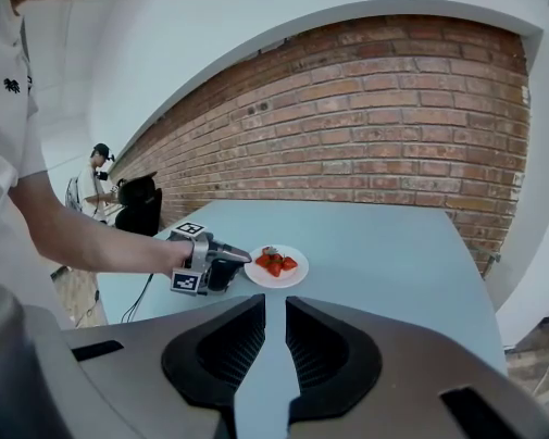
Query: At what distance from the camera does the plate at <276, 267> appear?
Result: 38.3cm
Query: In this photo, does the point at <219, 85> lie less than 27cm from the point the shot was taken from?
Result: nope
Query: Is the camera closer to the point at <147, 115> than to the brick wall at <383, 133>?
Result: nope
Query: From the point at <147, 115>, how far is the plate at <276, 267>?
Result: 131.1cm
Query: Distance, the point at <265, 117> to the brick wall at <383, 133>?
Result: 47.2cm
